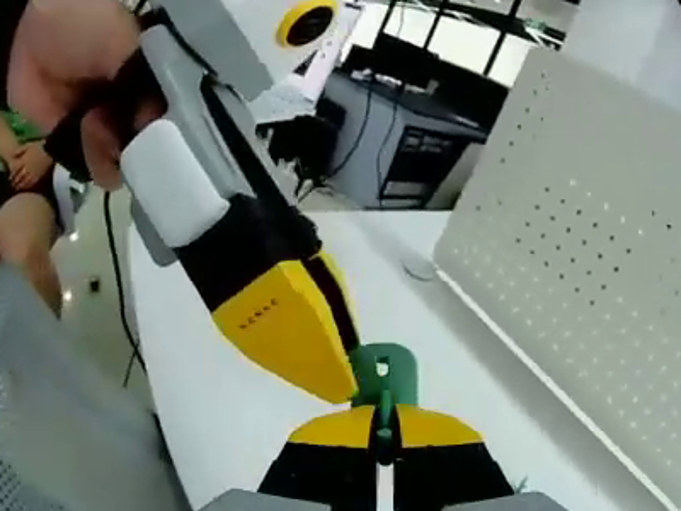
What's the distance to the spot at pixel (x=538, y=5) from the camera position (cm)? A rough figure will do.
262 centimetres.
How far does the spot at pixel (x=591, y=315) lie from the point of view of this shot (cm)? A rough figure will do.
35 centimetres.
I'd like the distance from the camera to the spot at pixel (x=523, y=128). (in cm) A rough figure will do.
40 centimetres.
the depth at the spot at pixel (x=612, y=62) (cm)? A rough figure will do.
171 centimetres.
